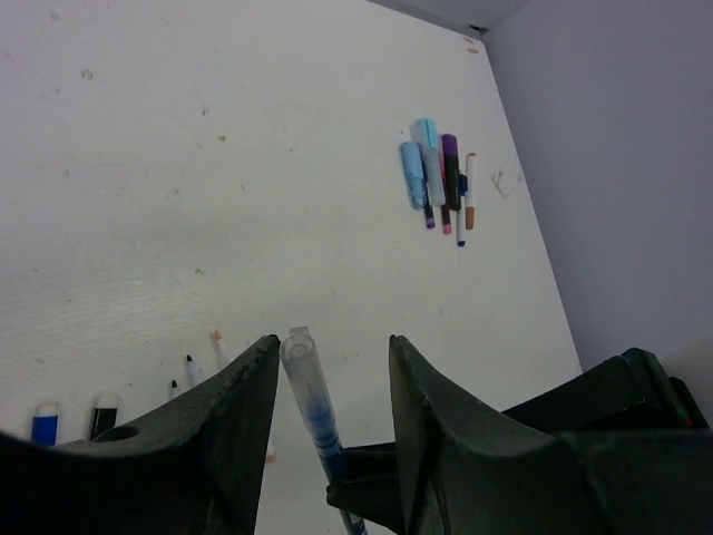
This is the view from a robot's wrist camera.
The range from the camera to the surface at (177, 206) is 34.6cm.
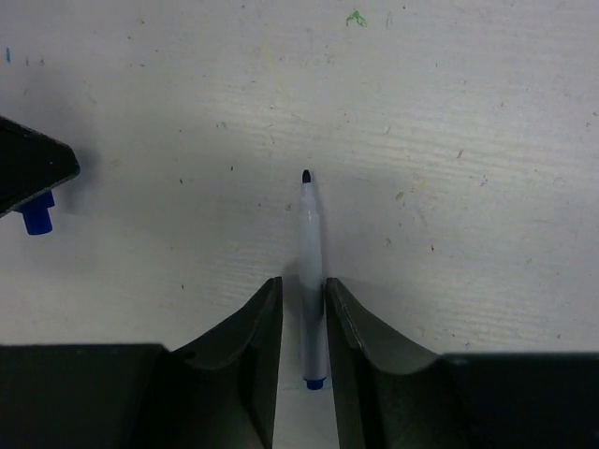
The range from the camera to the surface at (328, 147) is 14.6cm.
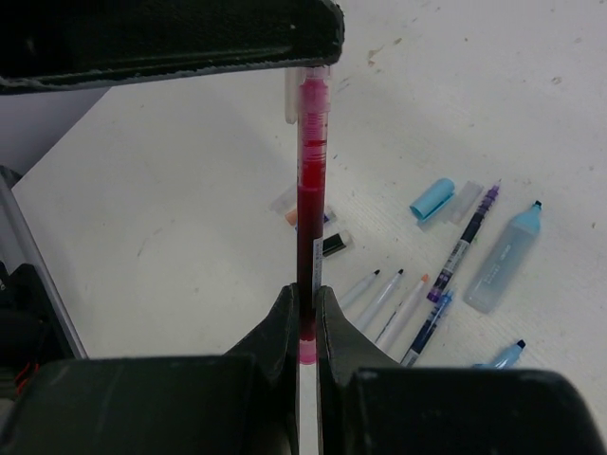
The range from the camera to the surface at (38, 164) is 54.2cm.
